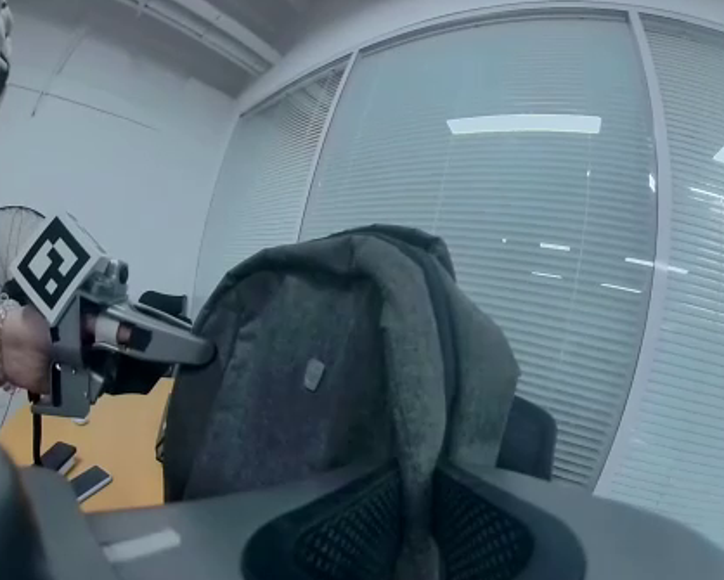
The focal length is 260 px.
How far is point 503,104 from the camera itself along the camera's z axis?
60.3 cm

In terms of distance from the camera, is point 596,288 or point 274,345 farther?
point 596,288

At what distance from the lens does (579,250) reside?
0.441 m

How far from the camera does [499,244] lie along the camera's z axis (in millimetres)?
560

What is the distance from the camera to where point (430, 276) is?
0.122 meters

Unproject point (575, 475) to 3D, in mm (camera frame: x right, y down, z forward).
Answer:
(447, 392, 350)

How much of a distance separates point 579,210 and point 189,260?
206.8 cm

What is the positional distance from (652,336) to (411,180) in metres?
0.721

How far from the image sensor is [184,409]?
0.201 meters

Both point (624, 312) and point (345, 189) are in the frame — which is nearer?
point (624, 312)

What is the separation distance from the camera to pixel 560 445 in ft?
1.283

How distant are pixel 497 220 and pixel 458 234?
0.345 feet

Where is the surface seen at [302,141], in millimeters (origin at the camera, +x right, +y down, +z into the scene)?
(-278, -657, 1126)

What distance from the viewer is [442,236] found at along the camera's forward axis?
2.153ft

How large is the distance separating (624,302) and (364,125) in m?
0.972

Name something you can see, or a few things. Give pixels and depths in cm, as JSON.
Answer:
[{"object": "backpack", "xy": [323, 373], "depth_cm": 15.5}]

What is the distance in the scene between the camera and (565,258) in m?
0.459

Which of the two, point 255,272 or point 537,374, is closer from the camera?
point 255,272
